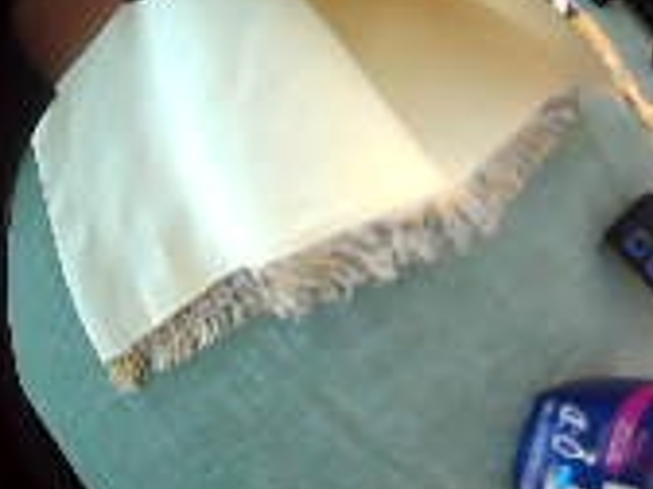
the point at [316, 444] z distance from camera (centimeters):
12.9
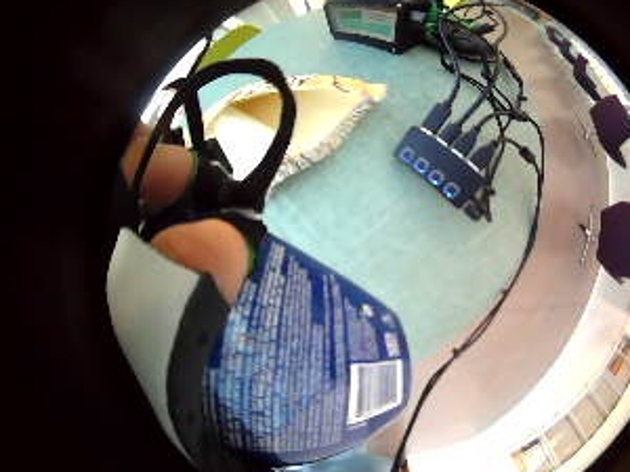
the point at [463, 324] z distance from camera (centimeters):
15.0
